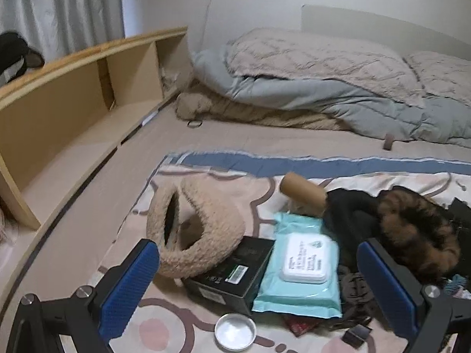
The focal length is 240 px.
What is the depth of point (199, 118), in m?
0.776
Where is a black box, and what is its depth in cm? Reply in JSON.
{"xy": [231, 275], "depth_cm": 26.6}
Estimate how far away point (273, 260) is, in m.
0.292
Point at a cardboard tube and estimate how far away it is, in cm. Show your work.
Position in the image: (305, 194)
Endpoints: (299, 203), (310, 181)
Size in the image = sqrt((310 - 299)**2 + (203 - 181)**2) = 25 px
True size ~ 3.9 cm
Distance = focal length * true size / size in the image = 240 * 3.9 / 25 = 37.4 cm
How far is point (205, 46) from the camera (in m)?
1.063
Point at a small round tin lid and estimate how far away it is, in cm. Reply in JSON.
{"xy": [235, 332], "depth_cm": 25.1}
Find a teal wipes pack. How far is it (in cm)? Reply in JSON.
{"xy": [303, 271], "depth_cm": 26.9}
